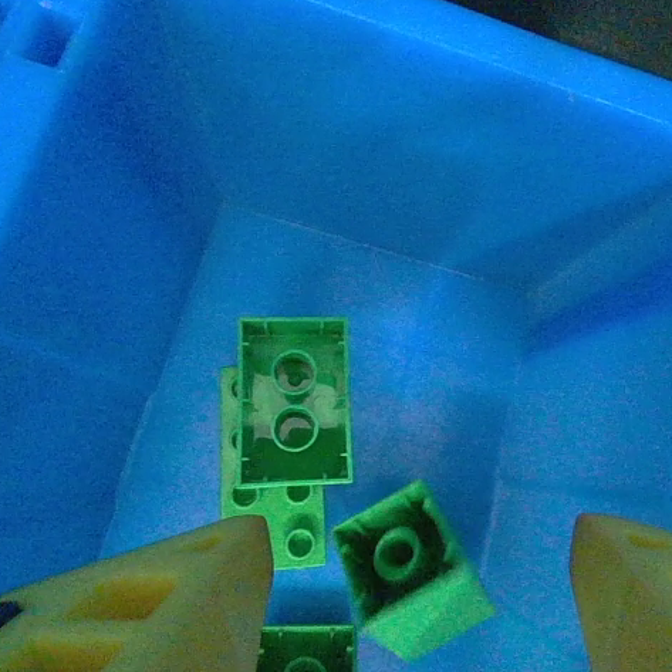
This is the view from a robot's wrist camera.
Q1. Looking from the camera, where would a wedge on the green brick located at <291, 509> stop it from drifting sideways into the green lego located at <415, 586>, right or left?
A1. right

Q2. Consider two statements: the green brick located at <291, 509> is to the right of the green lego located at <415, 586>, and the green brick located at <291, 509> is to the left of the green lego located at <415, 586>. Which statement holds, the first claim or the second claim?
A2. the second claim

